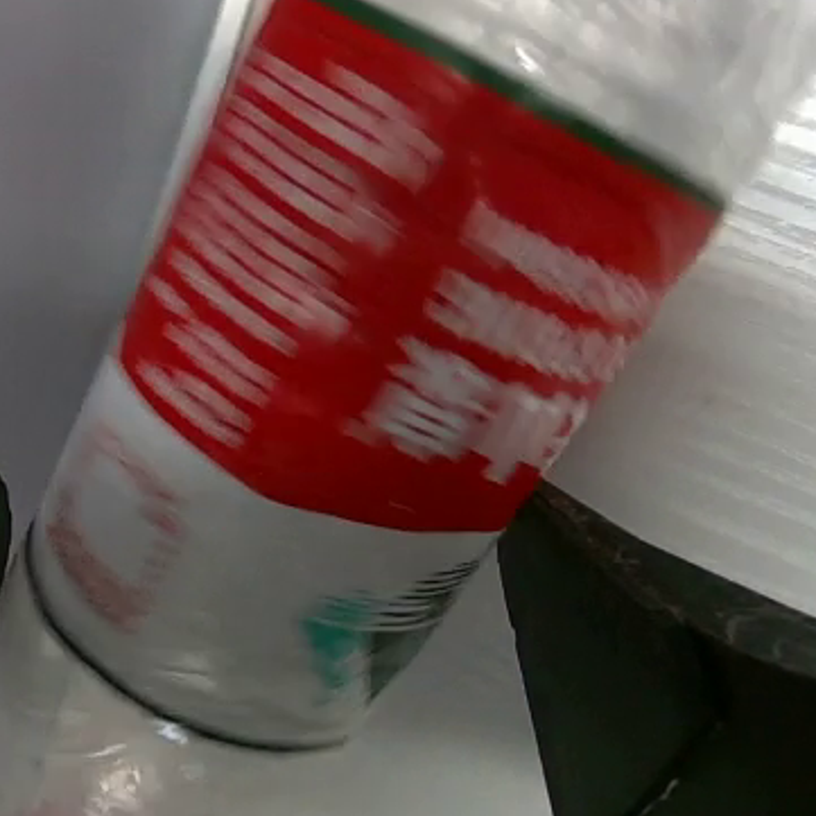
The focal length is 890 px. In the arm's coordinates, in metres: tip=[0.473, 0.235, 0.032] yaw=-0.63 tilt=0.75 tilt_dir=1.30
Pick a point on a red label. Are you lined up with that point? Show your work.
Red label: pixel (412, 292)
Where the gripper would land, going straight down: (249, 490)
Error right in the image: about 0.034 m
Error up in the image: about 0.037 m
Image right, in the arm's axes = (cos(yaw), sin(yaw)) = (cos(-0.63), sin(-0.63)) = (0.808, -0.589)
Image up, in the arm's axes = (-sin(yaw), cos(yaw)) = (0.589, 0.808)
Move = error right * image right + error up * image up = 0.034 * (0.808, -0.589) + 0.037 * (0.589, 0.808) = (0.049, 0.010) m
New position = tip + move = (0.473, 0.235) + (0.049, 0.010) = (0.522, 0.245) m
Length of the move = sqrt(0.049^2 + 0.010^2) = 0.050 m
Lined up (within 0.02 m)? 0.050 >= 0.02, so no
